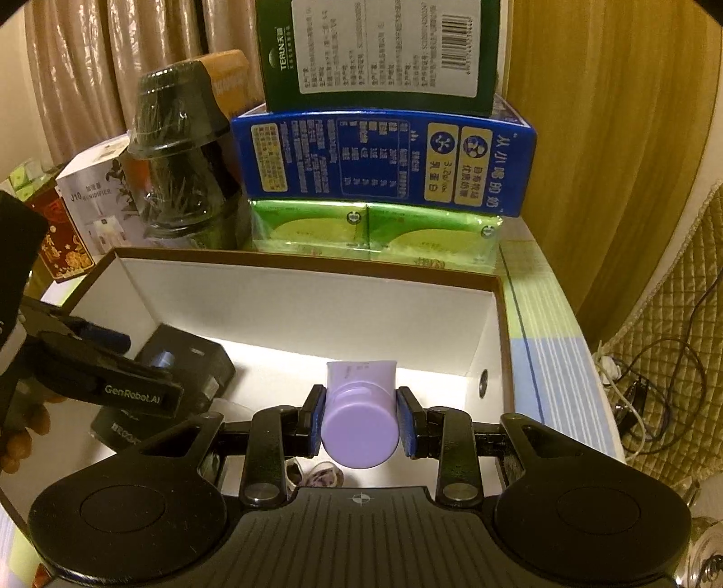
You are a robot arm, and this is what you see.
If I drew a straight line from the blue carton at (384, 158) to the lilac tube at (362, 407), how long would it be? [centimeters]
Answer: 24.2 cm.
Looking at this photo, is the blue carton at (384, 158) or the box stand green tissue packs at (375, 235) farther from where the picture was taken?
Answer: The box stand green tissue packs.
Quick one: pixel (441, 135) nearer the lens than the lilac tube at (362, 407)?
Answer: Nope.
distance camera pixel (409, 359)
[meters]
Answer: 0.282 m.
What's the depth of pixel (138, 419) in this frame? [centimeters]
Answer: 21.6 cm.
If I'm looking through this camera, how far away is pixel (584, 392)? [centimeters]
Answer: 26.6 cm.
